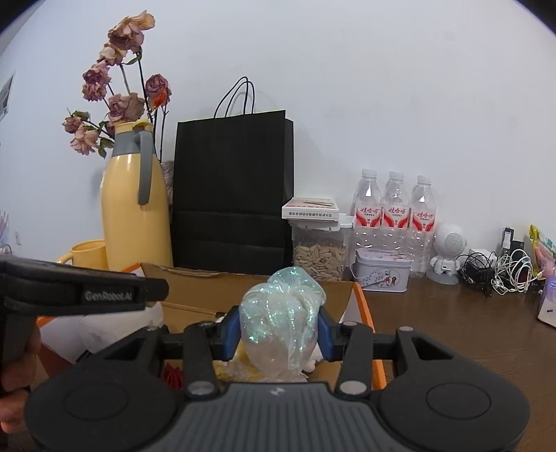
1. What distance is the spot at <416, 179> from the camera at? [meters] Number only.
0.510
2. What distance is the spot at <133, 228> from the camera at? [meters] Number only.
0.405
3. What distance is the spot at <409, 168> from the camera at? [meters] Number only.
0.507
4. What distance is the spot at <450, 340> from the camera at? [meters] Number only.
0.291
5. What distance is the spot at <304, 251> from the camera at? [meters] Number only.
0.479
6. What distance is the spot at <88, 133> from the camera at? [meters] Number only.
0.417
